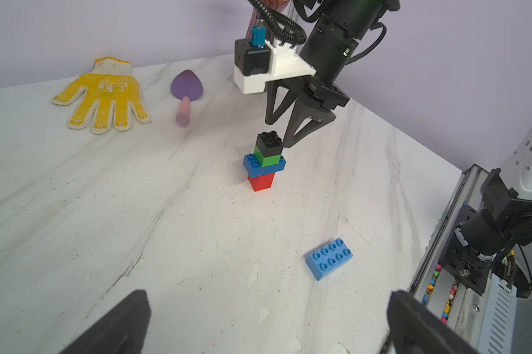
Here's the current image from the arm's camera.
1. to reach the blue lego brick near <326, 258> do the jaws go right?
Yes
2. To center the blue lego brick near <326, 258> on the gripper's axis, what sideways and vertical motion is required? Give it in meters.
right: 0.077, down: 0.182
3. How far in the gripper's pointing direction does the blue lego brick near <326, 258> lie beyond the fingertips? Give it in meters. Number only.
0.194
